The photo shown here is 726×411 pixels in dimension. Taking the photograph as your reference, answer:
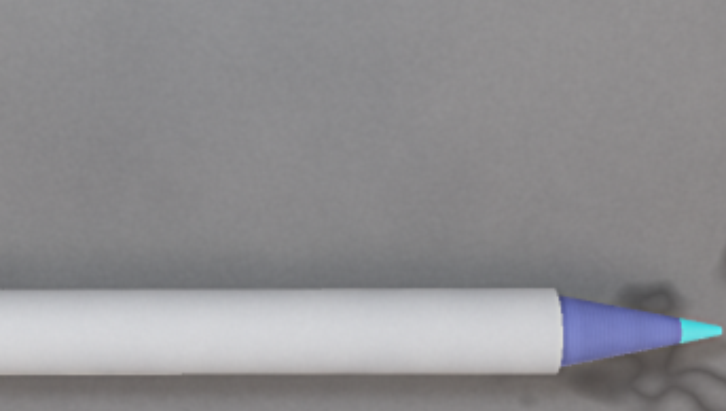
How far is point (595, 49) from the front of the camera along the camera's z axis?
13.8 centimetres

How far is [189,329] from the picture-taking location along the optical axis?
14.0 centimetres

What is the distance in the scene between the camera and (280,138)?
0.458ft

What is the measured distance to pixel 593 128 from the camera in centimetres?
14.1

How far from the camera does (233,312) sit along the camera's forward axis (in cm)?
14.1

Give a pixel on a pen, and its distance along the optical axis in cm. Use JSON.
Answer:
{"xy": [204, 331], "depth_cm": 14.0}
